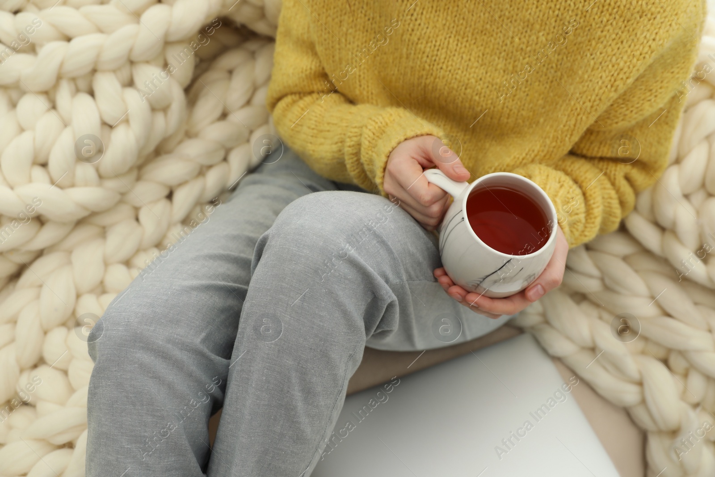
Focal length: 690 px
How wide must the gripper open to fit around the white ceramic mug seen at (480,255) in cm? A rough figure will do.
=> 10
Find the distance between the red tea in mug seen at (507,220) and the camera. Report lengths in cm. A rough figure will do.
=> 60
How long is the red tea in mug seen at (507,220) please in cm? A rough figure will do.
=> 8
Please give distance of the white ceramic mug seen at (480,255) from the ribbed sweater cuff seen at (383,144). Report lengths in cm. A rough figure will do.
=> 17
